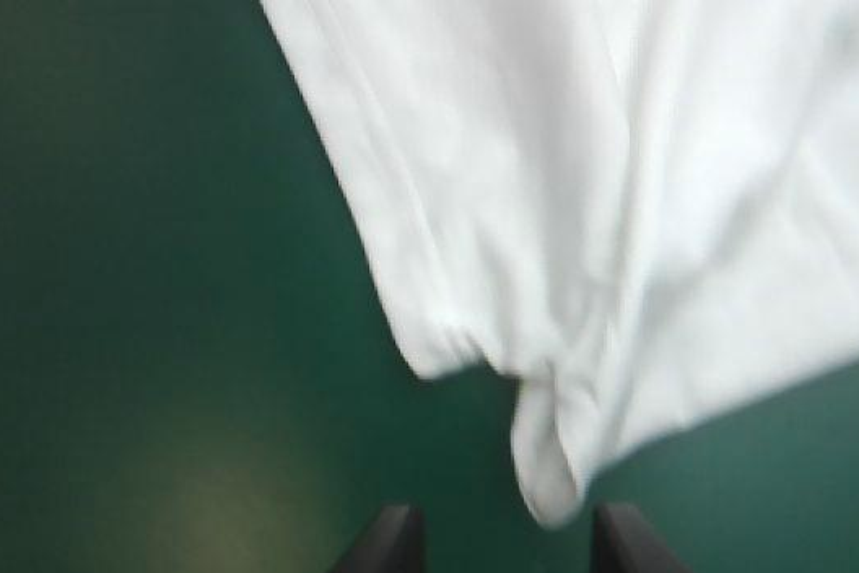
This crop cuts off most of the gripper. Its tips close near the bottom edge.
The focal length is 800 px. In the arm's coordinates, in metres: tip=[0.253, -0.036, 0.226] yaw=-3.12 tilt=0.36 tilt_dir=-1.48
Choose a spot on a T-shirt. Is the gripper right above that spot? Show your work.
T-shirt: pixel (690, 212)
Where the gripper would land: (520, 445)
Offset right in the picture ~ 0.055 m
Offset up in the picture ~ 0.073 m
Picture right, in the arm's axes = (cos(yaw), sin(yaw)) = (cos(-3.12), sin(-3.12)) = (-1.000, -0.022)
Picture up, in the arm's axes = (-sin(yaw), cos(yaw)) = (0.022, -1.000)
Move = offset right * picture right + offset up * picture up = 0.055 * (-1.000, -0.022) + 0.073 * (0.022, -1.000) = (-0.053, -0.074) m
Target = tip + move = (0.253, -0.036) + (-0.053, -0.074) = (0.200, -0.110) m
Distance to move = sqrt((-0.053)**2 + (-0.074)**2) = 0.091 m
Lined up (within 0.02 m)? 0.091 >= 0.02, so no
